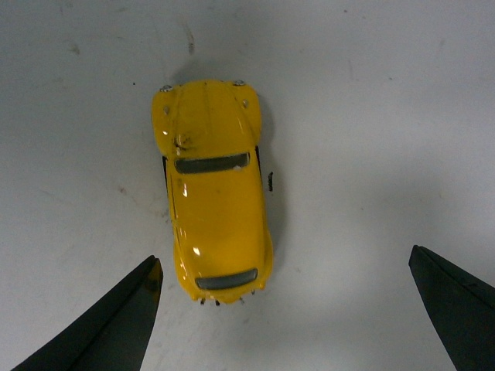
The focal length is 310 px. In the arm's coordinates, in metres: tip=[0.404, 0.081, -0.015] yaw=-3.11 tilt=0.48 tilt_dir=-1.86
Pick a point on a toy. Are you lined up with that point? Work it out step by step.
Toy: pixel (213, 189)
Spot straight below the gripper: (256, 240)
Error right in the picture ~ -0.017 m
Error up in the picture ~ 0.020 m
Picture right, in the arm's axes = (cos(yaw), sin(yaw)) = (cos(-3.11), sin(-3.11)) = (-1.000, -0.032)
Picture up, in the arm's axes = (-sin(yaw), cos(yaw)) = (0.032, -1.000)
Move = error right * picture right + error up * picture up = -0.017 * (-1.000, -0.032) + 0.020 * (0.032, -1.000) = (0.018, -0.019) m
Target = tip + move = (0.404, 0.081) + (0.018, -0.019) = (0.422, 0.062) m
Distance to move = sqrt(0.018**2 + (-0.019)**2) = 0.026 m
Lined up (within 0.02 m)? 0.026 >= 0.02, so no
